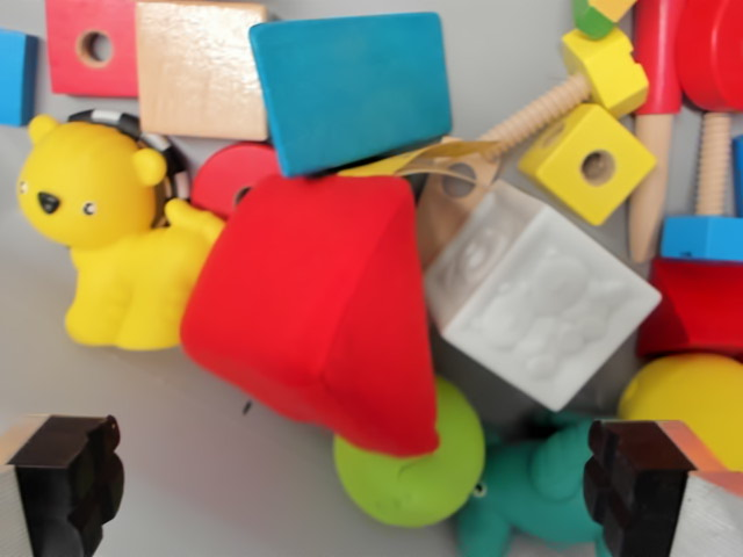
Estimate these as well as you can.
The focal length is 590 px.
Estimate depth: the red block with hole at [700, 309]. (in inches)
It's 9.1 in away.
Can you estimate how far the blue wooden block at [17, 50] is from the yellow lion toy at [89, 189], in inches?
My estimate is 2.6 in.
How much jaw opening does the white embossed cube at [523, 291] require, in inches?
Best guess: 2.8 in.
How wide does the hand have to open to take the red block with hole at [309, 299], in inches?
3.1 in
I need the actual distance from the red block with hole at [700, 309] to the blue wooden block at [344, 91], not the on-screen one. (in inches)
That's roughly 6.3 in.
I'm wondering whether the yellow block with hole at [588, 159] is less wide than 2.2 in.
Yep.
